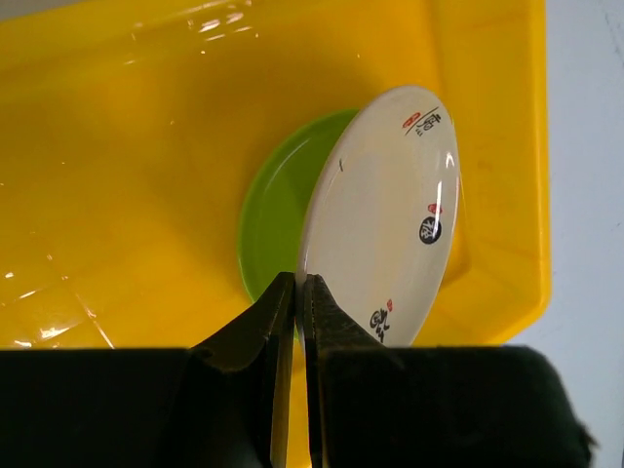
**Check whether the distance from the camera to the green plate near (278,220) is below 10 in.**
Yes

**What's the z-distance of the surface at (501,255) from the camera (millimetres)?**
263 mm

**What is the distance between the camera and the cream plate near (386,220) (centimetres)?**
20.6 cm

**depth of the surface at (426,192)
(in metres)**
0.223 m

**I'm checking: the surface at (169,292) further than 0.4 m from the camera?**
No

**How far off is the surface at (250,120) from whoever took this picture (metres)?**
0.204 m

